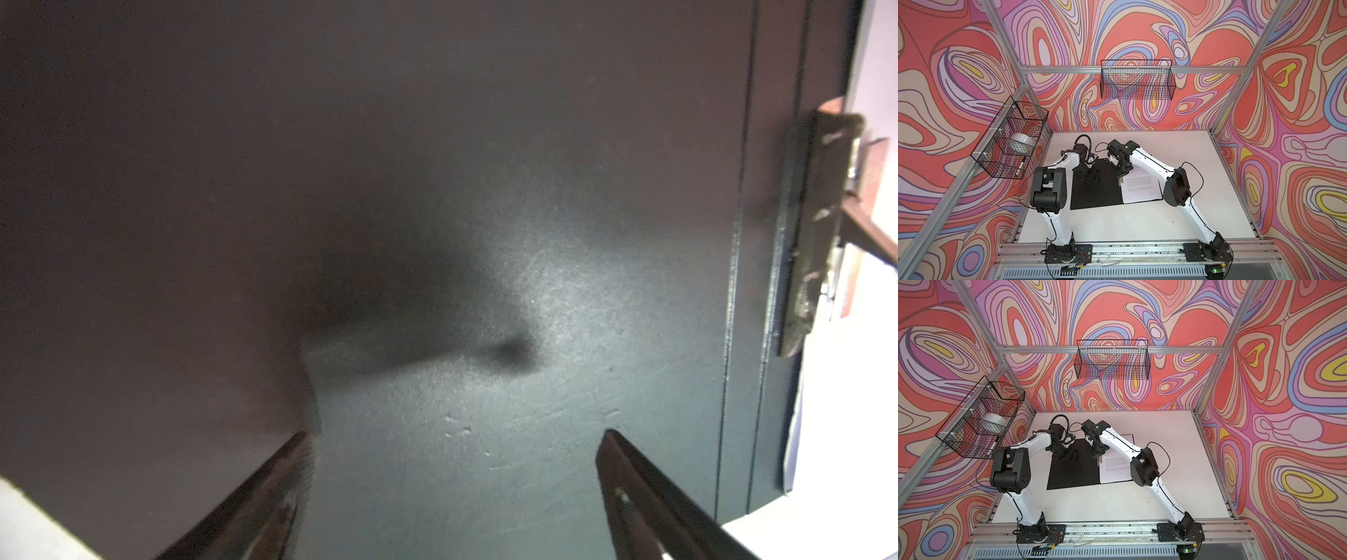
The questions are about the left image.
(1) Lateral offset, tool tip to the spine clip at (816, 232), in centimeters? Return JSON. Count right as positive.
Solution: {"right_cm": 13.6}
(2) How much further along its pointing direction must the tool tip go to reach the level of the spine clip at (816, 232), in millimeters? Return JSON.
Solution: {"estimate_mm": 47}
